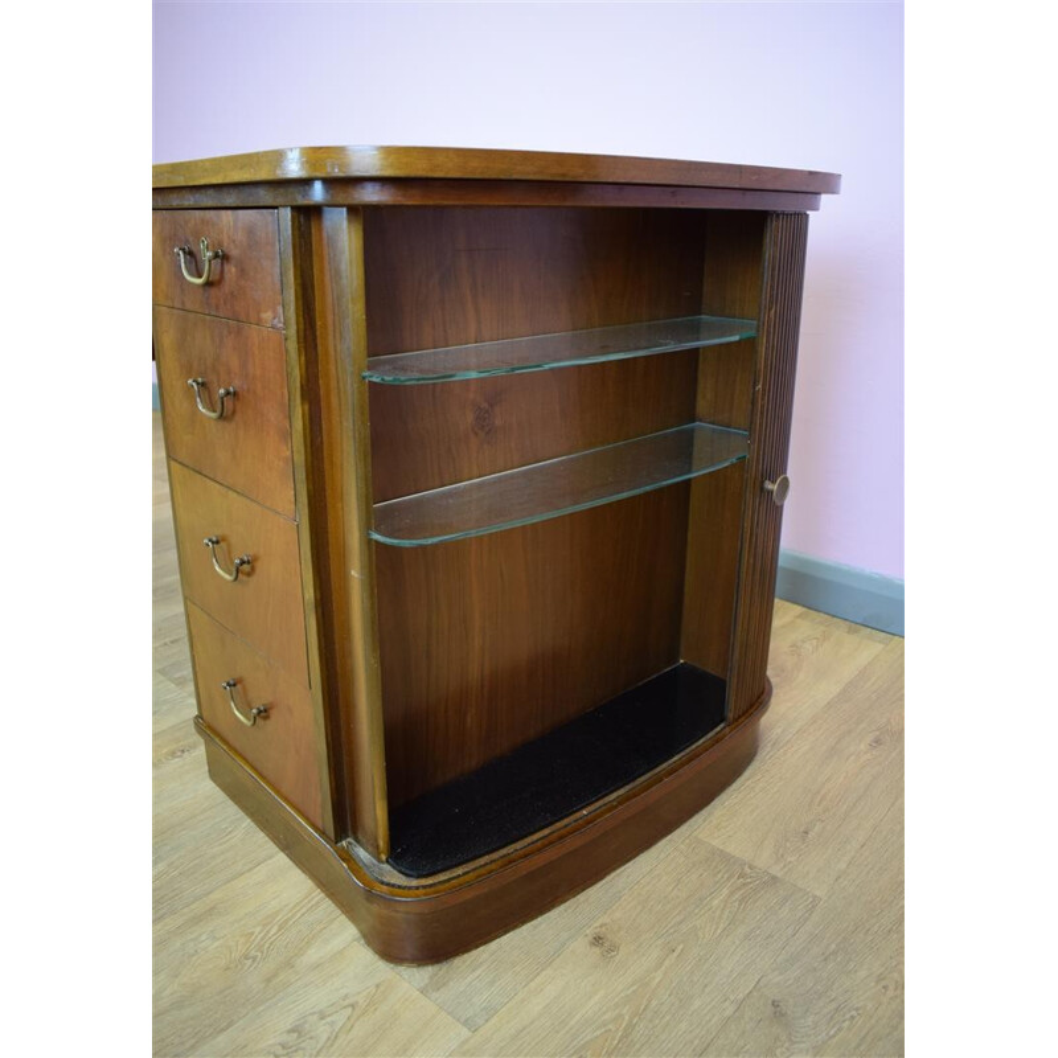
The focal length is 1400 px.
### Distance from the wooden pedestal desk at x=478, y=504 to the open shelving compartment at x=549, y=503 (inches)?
3 in

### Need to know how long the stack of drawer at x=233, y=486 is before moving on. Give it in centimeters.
59 cm

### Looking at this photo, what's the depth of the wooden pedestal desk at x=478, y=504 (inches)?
52 in

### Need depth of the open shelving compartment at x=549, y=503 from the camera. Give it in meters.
1.32 m

